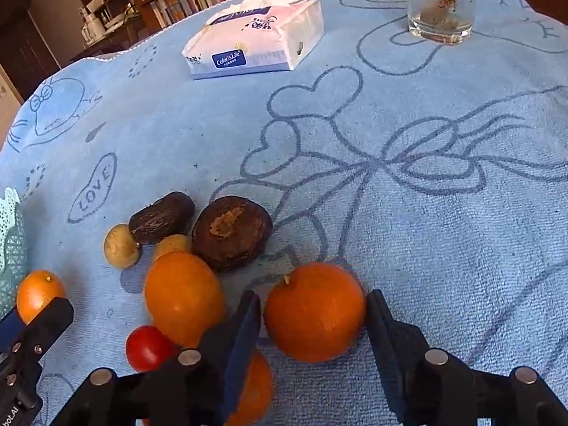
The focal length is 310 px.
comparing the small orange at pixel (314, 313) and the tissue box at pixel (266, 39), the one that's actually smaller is the small orange.
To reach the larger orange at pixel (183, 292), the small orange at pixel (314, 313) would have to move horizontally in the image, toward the left.
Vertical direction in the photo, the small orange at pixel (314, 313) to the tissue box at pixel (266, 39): up.
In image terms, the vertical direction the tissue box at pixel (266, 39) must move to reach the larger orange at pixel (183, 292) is down.
